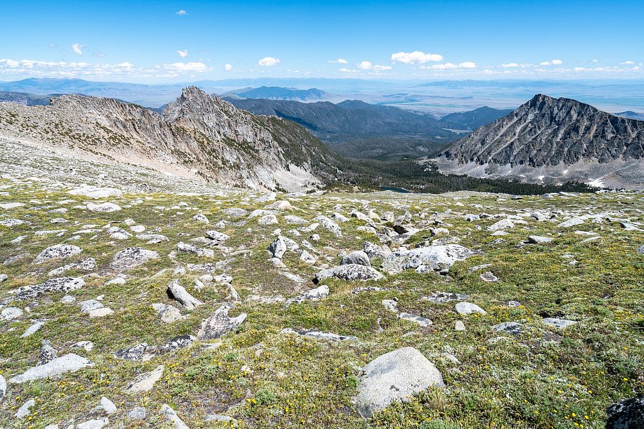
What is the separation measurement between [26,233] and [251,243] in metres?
16.0

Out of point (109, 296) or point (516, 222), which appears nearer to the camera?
point (109, 296)

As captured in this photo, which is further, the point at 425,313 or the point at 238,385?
the point at 425,313

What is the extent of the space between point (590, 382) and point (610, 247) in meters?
14.8

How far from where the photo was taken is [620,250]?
17406 mm

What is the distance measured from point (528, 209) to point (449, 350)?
139 ft

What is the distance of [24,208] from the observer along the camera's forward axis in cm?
2567

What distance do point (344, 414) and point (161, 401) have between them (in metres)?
5.52

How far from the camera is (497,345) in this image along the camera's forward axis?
33.7 ft

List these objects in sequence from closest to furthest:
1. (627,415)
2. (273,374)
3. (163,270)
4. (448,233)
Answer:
(627,415) → (273,374) → (163,270) → (448,233)

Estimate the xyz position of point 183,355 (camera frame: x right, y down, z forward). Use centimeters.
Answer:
(-532, 540, 1113)

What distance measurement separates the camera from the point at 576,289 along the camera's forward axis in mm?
13727

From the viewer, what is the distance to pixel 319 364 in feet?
33.6

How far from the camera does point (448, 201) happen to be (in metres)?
54.2

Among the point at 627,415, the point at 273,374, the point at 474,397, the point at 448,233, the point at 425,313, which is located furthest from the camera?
the point at 448,233

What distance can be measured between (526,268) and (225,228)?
75.0 ft

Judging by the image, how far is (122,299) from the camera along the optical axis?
48.0ft

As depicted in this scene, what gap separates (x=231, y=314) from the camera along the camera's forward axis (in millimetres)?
14359

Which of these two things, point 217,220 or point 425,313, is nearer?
point 425,313

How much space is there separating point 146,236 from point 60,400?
51.2 feet

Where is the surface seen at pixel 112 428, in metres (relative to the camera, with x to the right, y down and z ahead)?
(-5.58, 5.70, 7.74)

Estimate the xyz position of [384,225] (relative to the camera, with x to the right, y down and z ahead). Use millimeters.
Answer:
(6805, 1163, 31562)

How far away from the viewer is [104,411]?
8.36 meters
